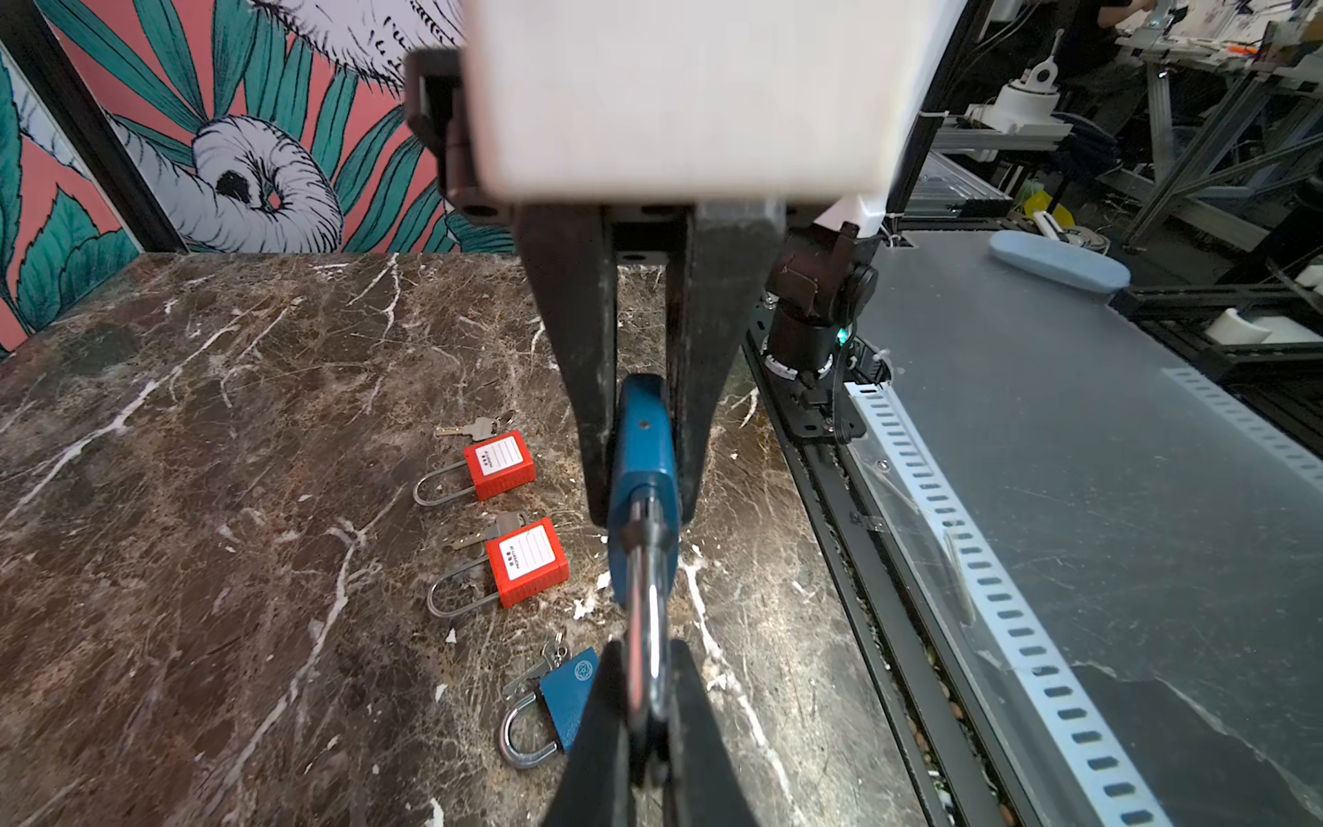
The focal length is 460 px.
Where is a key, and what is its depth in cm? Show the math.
Pixel: (479, 429)
Endpoints: (435, 429), (495, 429)
Apparent size = 495 - 435 = 60 px
Real size ≈ 5.1 cm
Depth = focal length * real size / apparent size = 460 * 5.1 / 60 = 39.1 cm
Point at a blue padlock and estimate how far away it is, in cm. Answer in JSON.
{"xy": [567, 687], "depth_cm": 25.9}
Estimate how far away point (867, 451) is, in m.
0.41
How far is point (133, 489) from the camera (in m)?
0.34
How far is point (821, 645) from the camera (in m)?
0.30
